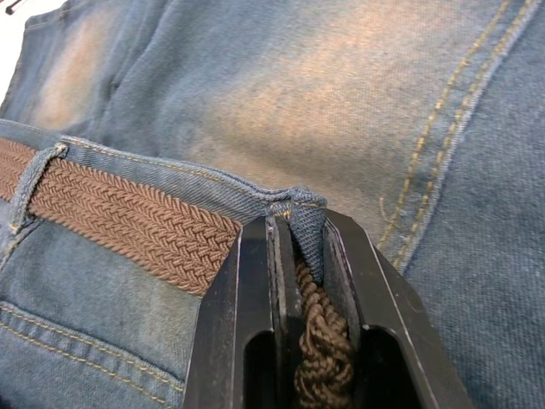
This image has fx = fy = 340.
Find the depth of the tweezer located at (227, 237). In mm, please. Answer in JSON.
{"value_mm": null}
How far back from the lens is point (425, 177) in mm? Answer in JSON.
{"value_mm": 98}
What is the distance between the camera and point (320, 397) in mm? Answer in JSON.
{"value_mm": 57}
